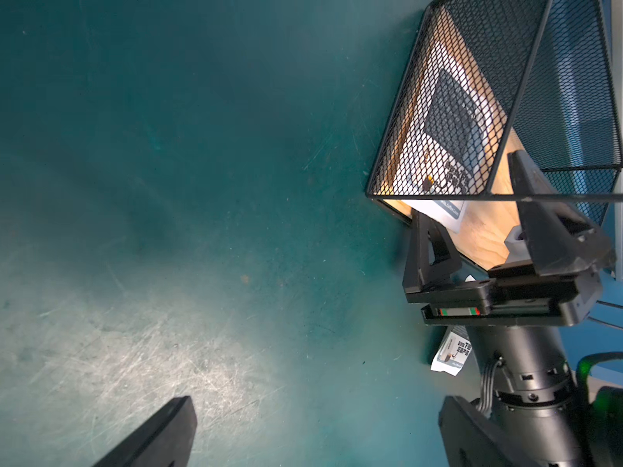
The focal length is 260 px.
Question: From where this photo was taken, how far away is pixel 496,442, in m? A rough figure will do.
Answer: approx. 0.06 metres

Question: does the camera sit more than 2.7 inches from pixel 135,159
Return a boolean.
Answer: true

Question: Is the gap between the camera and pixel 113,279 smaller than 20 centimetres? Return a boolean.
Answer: true

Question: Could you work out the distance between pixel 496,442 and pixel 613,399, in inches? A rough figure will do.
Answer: approx. 6 inches

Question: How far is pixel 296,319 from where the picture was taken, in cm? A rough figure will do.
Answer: approx. 20 centimetres

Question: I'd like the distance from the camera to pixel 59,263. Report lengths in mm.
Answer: approx. 124 millimetres

